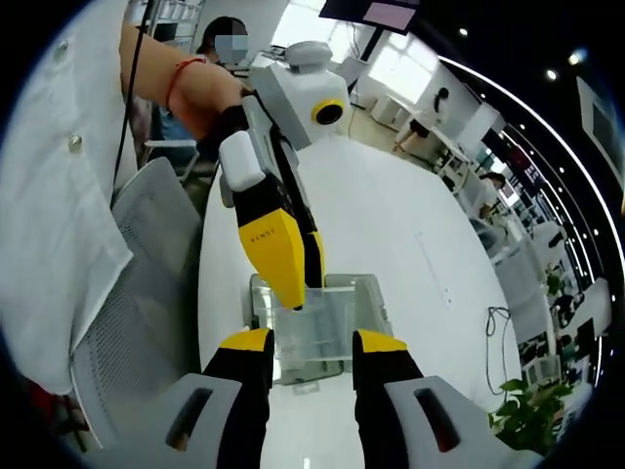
[INFO] the surface at (297, 79) observed depth (centimetres): 10.9
[INFO] farther target (the surface at (177, 279), the surface at (267, 367)): surface at (177, 279)
[INFO] measured depth of the surface at (341, 169) (centimetres): 62.3
